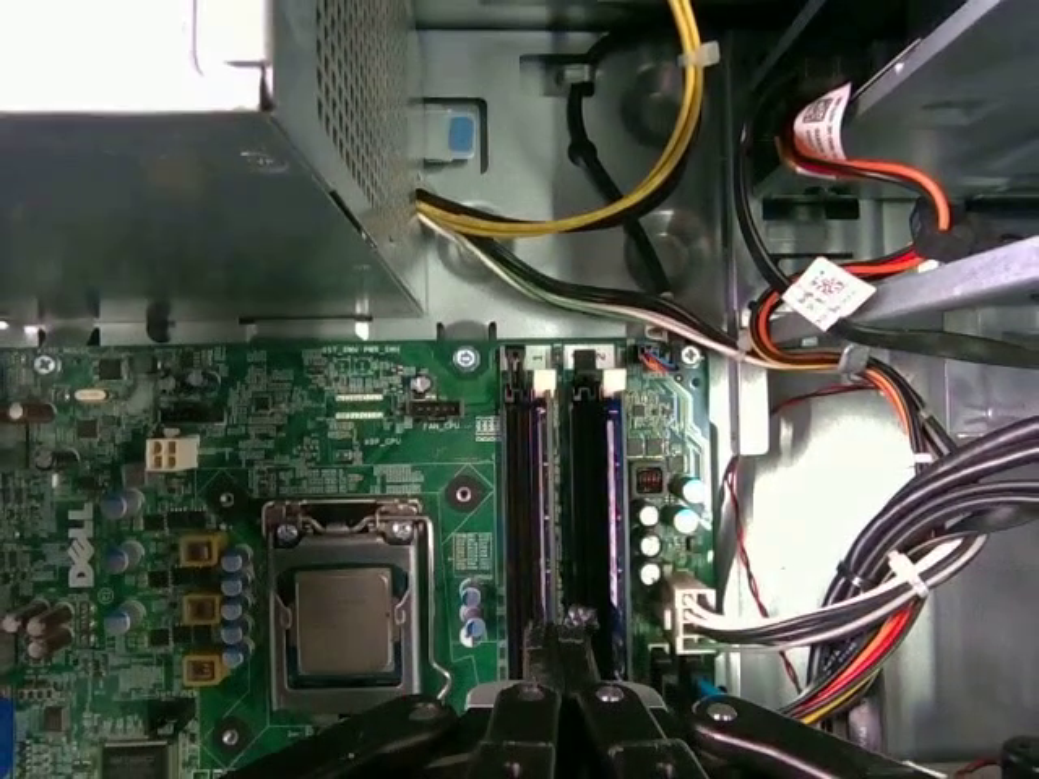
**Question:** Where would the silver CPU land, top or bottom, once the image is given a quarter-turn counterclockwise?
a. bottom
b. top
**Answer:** a

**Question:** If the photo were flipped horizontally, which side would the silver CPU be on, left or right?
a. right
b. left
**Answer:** a

